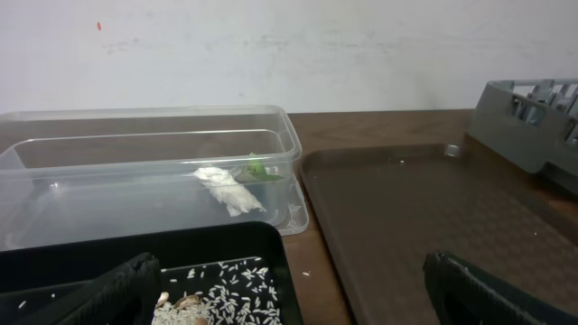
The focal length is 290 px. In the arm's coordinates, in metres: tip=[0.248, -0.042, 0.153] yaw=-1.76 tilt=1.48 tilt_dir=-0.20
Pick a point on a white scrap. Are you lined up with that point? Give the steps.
White scrap: pixel (229, 192)
Spot straight below the gripper: below the image
Offset right in the image ≈ -0.053 m
Offset up in the image ≈ 0.172 m
Image right, in the arm's axes = (cos(yaw), sin(yaw)) = (cos(-1.76), sin(-1.76)) = (-0.188, -0.982)
Image up, in the arm's axes = (-sin(yaw), cos(yaw)) = (0.982, -0.188)
Move = offset right × image right + offset up × image up = -0.053 × (-0.188, -0.982) + 0.172 × (0.982, -0.188) = (0.179, 0.020) m
Target = tip + move = (0.248, -0.042) + (0.179, 0.020) = (0.427, -0.022) m
Length of the move = √(0.179² + 0.020²) = 0.180 m
Lined up (within 0.02 m)? 0.180 ≥ 0.02, so no
